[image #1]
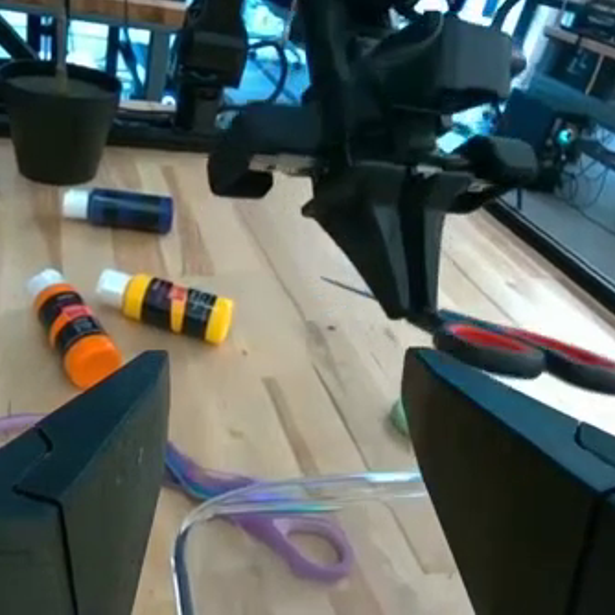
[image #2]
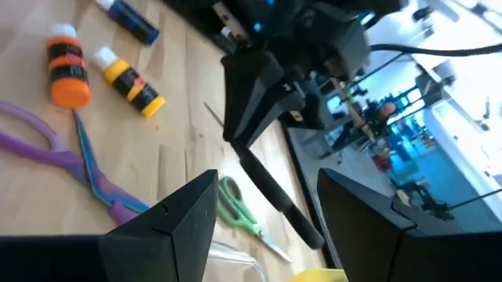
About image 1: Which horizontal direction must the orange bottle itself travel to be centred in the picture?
right
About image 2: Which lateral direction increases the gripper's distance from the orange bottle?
right
